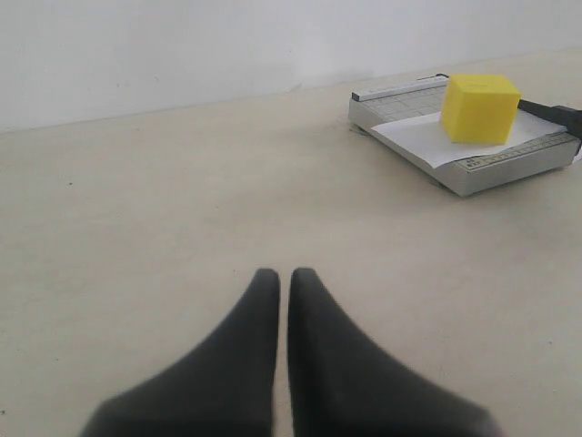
The camera sees the spot at pixel (424, 253) at a depth of 15.9 inches.
As far as I can tell, the spot at pixel (113, 322) is 13.1 inches from the camera.
The spot at pixel (171, 193) sits deeper in the scene than the spot at pixel (485, 310), by 5.1 inches.
The Euclidean distance from the spot at pixel (527, 301) to the spot at pixel (210, 317) measures 10.0 inches.
